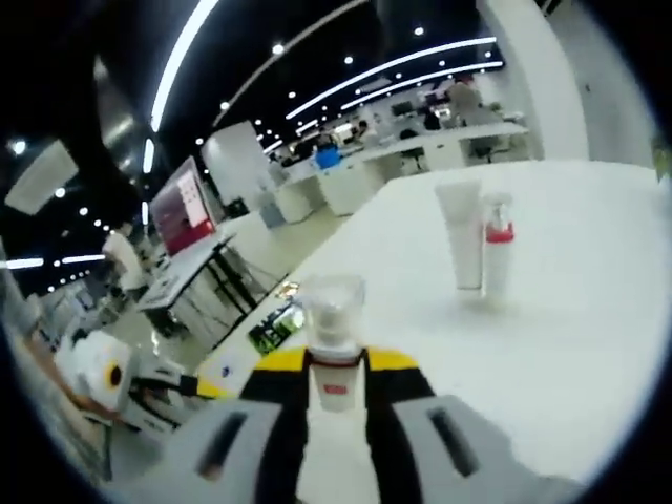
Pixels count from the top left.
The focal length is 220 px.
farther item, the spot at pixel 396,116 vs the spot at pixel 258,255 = The spot at pixel 396,116.
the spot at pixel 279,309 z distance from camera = 0.479 m.
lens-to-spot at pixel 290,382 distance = 0.072 m.
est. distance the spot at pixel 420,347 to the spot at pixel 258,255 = 1.968 m.
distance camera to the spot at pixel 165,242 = 0.607 m.
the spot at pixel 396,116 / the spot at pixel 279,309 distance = 5.339 m.
